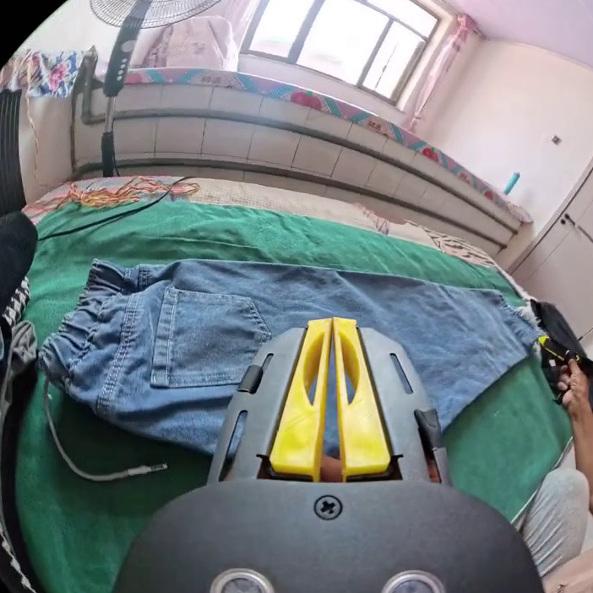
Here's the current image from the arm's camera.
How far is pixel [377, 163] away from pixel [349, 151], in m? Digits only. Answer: 0.189
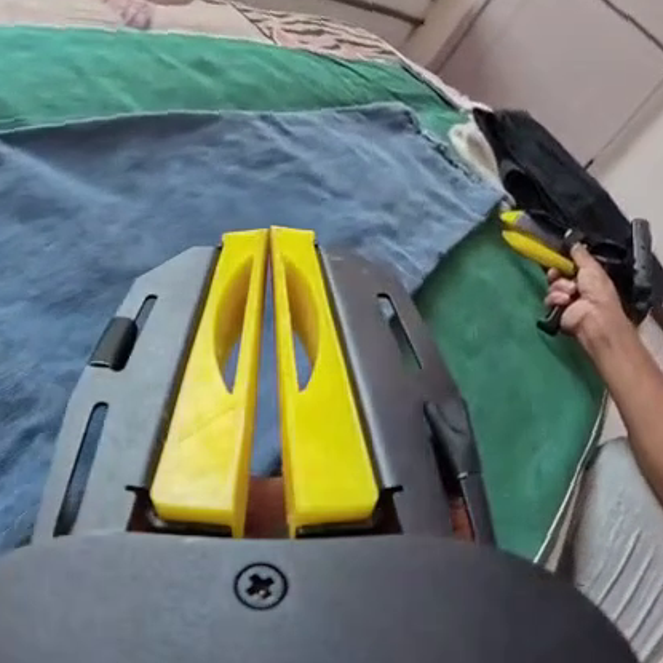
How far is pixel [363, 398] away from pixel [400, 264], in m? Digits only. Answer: 0.397
